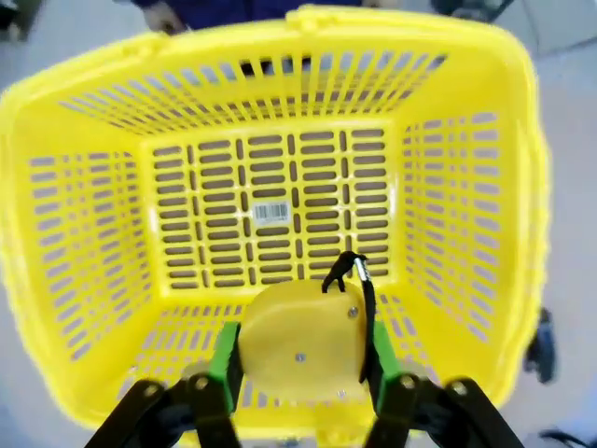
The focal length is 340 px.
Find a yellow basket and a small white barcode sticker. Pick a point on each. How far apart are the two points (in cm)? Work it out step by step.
Yellow basket: pixel (156, 161), depth: about 34.0 cm
Small white barcode sticker: pixel (268, 214), depth: about 35.2 cm
Offset across the image: about 13.6 cm
Depth offset = 35.2 - 34.0 = 1.2 cm
Total distance = sqrt(offset across the image^2 + depth offset^2) = sqrt(13.6^2 + 1.2^2) = 13.7 cm
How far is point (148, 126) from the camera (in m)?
0.285
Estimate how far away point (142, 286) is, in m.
0.334
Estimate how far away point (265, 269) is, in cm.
36.9
